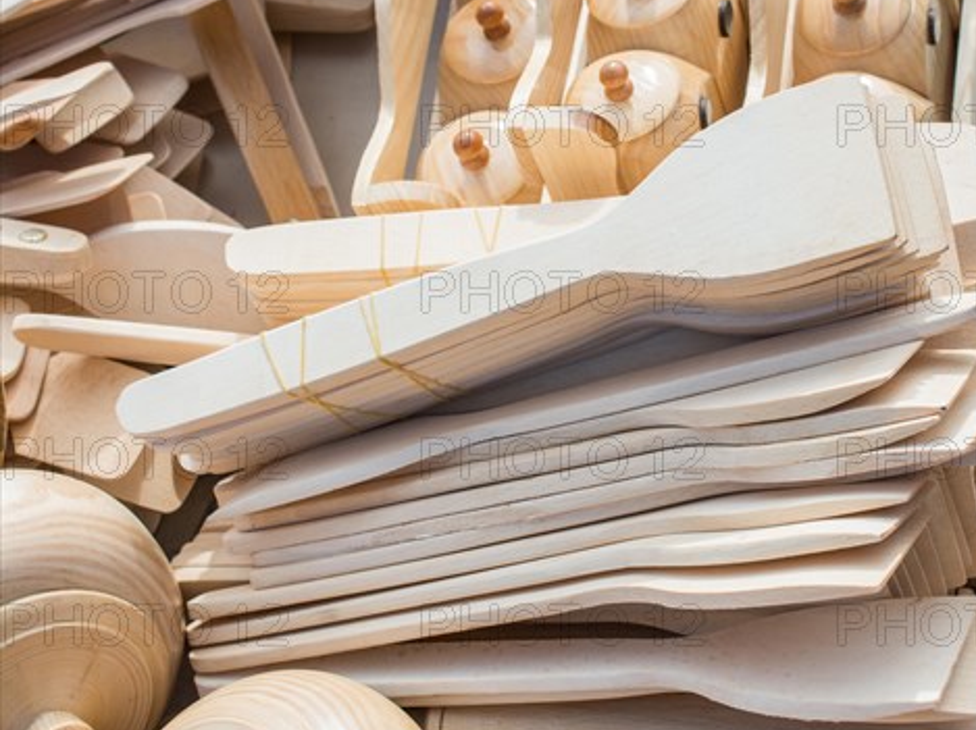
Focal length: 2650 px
- farthest of the wooden kitchen utensil at <498, 269> and the wooden lid at <856, 7>: the wooden lid
- distance between the stack of wooden spatulas at <587, 285> and the wooden kitchen utensil at <498, 269>: 3.4 centimetres
- the wooden kitchen utensil at <498, 269> length estimate: 28.4 centimetres
- physical length of the stack of wooden spatulas at <587, 285>: 29.4 centimetres
